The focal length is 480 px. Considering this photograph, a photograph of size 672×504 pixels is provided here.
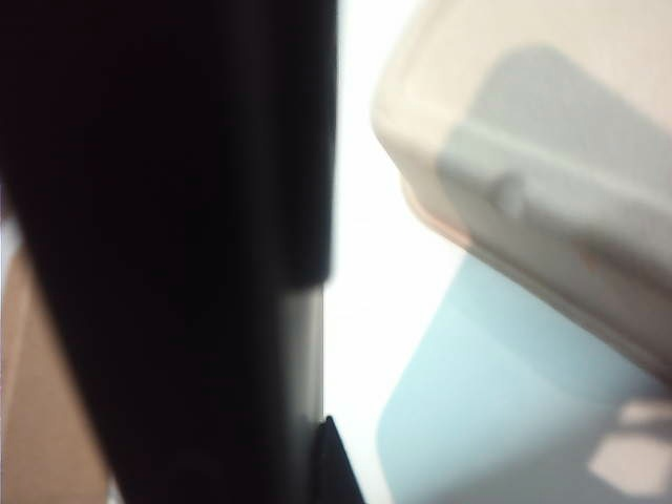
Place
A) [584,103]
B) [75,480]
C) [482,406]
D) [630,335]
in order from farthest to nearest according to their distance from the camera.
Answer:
[75,480] → [482,406] → [630,335] → [584,103]

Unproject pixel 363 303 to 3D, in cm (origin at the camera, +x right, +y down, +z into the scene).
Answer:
(1.0, 2.4, 21.0)

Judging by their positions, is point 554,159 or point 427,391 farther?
point 427,391

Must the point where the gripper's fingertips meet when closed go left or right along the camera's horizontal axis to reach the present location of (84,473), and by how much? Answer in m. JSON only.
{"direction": "left", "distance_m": 0.155}

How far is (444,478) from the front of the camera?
16.3cm

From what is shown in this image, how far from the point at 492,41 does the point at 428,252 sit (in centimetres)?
8.3

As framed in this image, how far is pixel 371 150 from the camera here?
9.26 inches

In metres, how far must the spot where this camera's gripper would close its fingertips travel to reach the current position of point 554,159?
0.086

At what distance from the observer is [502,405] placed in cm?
15.7

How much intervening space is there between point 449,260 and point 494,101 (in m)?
0.071

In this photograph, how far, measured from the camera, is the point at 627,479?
128mm

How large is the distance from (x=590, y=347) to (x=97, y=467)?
30.8cm

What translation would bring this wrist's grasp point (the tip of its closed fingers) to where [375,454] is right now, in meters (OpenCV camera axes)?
(0.022, 0.041, 0.088)

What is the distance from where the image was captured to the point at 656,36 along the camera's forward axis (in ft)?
0.348

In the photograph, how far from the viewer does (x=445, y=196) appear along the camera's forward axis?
0.158m

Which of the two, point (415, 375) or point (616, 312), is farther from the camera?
point (415, 375)

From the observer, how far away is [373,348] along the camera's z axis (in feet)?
0.653

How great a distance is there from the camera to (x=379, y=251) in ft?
0.697

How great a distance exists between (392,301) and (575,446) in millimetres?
84

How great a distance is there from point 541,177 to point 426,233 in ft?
0.276

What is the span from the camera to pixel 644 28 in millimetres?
108

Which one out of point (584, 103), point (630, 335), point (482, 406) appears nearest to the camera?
point (584, 103)

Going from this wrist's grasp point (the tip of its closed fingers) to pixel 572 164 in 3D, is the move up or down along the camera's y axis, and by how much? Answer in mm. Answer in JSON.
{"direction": "up", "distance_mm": 57}

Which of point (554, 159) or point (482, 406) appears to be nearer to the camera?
point (554, 159)

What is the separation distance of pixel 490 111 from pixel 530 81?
0.012 meters

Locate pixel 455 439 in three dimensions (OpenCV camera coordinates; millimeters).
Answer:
(39, 65, 164)

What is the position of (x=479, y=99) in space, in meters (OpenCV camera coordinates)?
(0.039, -0.043, 0.136)
